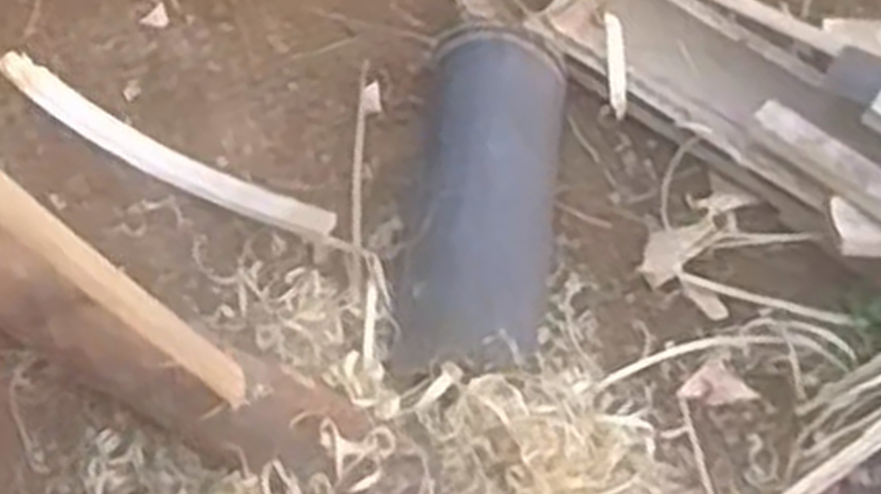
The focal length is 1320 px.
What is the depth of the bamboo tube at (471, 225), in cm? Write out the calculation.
Edges: (497, 26), (464, 370)
Physical size ≈ 22.1 cm
Apparent size = √((497 - 464)² + (370 - 26)²) = 346 px
Depth = focal length · physical size / apparent size = 1320 · 22.1 / 346 = 84.3 cm
